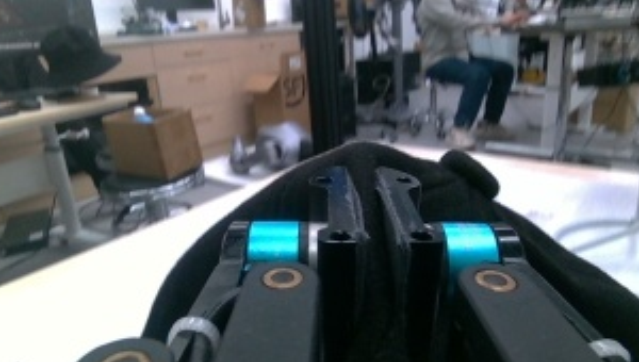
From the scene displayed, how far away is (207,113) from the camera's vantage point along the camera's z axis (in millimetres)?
3123

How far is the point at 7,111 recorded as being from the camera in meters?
1.381

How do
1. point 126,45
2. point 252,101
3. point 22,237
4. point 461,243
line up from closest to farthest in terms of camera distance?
1. point 461,243
2. point 22,237
3. point 126,45
4. point 252,101

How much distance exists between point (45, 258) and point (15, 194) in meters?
0.308

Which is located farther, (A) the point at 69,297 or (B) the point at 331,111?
(B) the point at 331,111

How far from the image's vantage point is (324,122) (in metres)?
1.549

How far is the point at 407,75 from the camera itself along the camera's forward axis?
3989 mm

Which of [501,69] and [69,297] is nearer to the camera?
[69,297]

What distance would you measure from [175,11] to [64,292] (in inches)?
127.03

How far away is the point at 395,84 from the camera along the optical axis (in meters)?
3.969

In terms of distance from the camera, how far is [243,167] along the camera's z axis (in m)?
2.665

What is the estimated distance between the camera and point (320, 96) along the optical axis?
1.521 meters

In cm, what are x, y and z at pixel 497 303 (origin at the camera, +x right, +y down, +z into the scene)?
(2.5, 1.7, 6.5)

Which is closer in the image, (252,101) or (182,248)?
(182,248)

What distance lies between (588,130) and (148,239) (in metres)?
3.290

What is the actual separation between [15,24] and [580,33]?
2183 mm

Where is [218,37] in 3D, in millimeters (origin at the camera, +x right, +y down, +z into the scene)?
(-683, -969, 3115)

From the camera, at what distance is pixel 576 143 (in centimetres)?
286.8

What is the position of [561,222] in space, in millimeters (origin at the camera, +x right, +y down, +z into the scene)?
(223, 38, 426)

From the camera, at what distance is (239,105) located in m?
3.318

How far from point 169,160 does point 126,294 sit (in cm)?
105.7

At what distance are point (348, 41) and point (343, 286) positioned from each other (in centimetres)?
425.1

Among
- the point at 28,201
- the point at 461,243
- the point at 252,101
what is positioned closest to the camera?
the point at 461,243
